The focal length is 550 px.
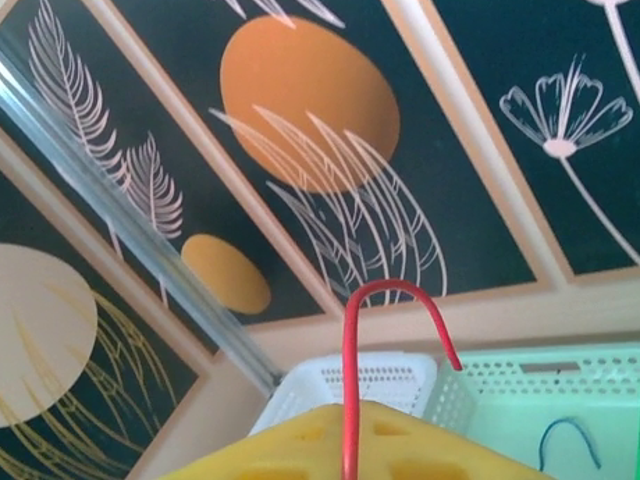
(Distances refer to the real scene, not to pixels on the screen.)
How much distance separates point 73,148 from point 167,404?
1.458 feet

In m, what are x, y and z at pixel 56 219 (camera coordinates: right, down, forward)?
(-0.406, -0.032, 0.855)

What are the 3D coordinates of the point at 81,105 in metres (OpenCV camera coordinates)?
(-0.350, -0.198, 0.809)

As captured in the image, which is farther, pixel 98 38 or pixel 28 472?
pixel 28 472

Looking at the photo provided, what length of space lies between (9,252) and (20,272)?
3.2 cm

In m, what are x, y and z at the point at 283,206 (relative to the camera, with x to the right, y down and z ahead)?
(-0.050, -0.046, 0.763)

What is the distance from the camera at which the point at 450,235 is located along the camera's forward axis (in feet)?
2.181

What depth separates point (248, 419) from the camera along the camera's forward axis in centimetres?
103.8

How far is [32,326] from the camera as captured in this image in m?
0.805

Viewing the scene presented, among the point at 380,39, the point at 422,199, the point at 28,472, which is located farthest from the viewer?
the point at 28,472

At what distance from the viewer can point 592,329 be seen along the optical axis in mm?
659

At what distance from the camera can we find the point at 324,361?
2.620ft

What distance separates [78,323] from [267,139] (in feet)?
1.400

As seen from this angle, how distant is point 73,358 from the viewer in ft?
2.749

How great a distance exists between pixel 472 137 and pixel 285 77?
0.715 ft

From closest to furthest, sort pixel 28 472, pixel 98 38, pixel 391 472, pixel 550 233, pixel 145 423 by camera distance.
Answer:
1. pixel 391 472
2. pixel 550 233
3. pixel 98 38
4. pixel 28 472
5. pixel 145 423

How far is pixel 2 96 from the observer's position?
815mm

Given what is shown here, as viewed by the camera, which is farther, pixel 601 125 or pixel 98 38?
pixel 98 38

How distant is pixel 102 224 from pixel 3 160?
0.170 metres

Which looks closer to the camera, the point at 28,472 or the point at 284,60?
the point at 284,60

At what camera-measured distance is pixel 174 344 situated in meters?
0.963

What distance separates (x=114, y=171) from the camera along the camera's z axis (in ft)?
2.894

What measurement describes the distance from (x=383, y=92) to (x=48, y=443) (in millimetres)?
668
